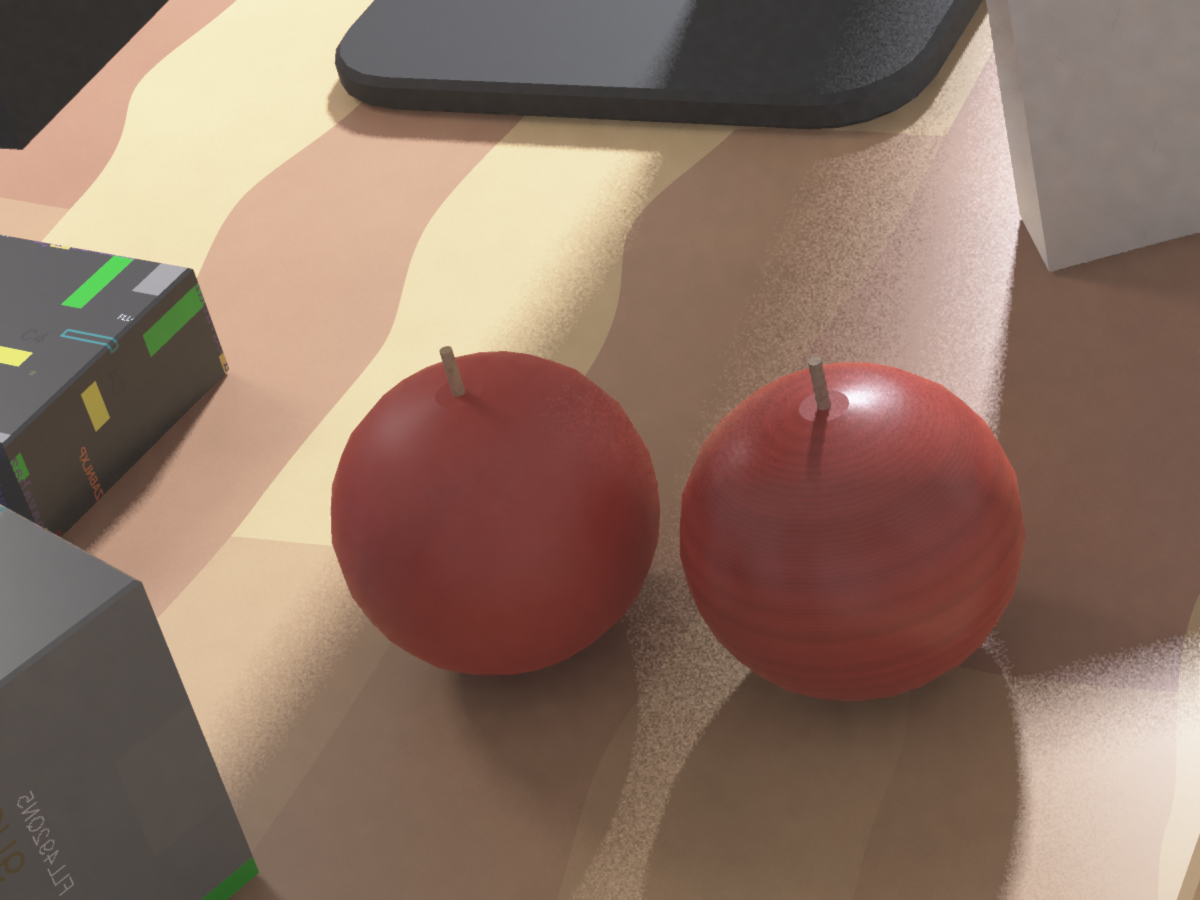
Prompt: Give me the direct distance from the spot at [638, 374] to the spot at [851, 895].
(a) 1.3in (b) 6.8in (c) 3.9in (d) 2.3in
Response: (b) 6.8in

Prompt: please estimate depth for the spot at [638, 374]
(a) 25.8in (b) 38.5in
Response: (a) 25.8in

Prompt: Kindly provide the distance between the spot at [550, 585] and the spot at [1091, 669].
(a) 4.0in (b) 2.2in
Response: (a) 4.0in

